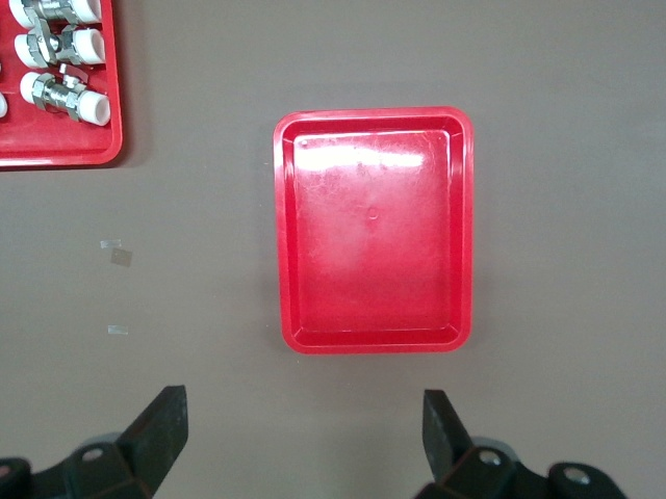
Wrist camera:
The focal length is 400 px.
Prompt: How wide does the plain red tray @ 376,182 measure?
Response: The plain red tray @ 376,182: about 26.0 centimeters.

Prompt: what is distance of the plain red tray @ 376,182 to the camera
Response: Depth: 56.4 centimeters.

